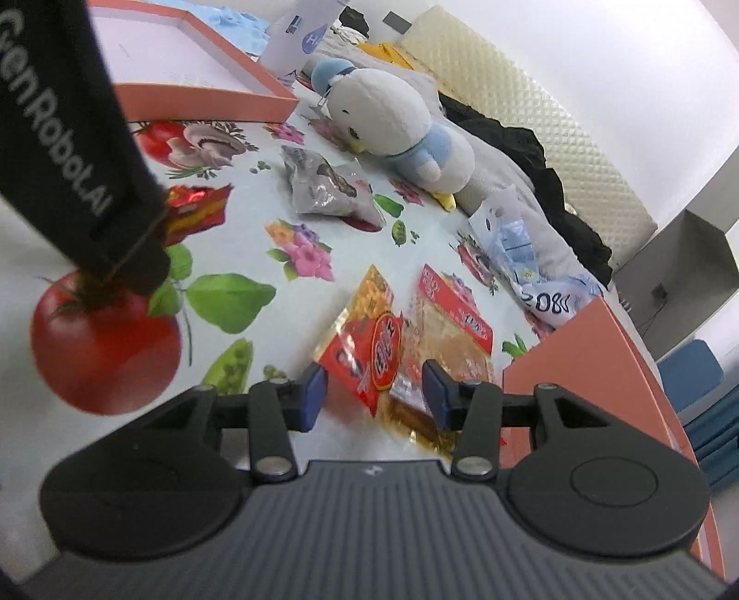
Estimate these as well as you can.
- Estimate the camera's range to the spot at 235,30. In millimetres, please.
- About 527 millimetres.
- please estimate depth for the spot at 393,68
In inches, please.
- About 35.0 inches.
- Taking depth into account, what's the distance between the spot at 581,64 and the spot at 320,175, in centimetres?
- About 200.8 centimetres.
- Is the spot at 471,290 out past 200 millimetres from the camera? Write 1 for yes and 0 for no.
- 1
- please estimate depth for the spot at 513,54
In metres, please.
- About 1.491 metres.
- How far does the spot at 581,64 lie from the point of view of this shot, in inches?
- About 53.8 inches.
